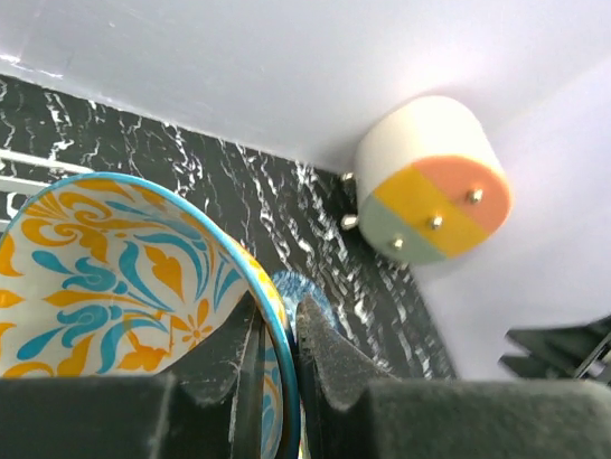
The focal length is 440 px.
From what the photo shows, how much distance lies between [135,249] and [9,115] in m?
0.375

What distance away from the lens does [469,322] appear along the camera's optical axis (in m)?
0.878

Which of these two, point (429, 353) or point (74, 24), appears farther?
point (429, 353)

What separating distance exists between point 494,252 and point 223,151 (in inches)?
22.09

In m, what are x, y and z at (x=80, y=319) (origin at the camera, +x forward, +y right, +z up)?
(0.157, -0.083, -0.033)

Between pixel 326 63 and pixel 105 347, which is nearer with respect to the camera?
pixel 105 347

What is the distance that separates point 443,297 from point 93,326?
83.4 centimetres

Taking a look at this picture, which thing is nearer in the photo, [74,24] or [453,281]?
[74,24]

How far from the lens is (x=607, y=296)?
743 millimetres

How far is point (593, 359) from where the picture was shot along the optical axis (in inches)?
18.19

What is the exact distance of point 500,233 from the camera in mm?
866

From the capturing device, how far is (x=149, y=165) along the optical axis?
0.525 m

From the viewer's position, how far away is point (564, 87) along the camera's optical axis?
0.830 m

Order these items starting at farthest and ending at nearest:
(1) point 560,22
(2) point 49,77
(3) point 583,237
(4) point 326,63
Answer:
1. (3) point 583,237
2. (1) point 560,22
3. (4) point 326,63
4. (2) point 49,77

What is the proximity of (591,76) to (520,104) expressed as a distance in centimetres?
11.7

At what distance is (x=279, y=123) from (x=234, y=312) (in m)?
0.605

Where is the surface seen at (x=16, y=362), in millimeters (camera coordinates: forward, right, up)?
(145, -101, -46)

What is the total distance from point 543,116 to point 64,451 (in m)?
0.971

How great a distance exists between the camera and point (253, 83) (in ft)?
1.976

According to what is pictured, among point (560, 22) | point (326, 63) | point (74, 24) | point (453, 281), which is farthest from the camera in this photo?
point (453, 281)

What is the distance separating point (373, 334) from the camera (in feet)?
2.245

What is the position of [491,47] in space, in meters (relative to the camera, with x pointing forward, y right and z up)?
(0.697, 0.288, 0.281)

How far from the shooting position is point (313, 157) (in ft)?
2.649
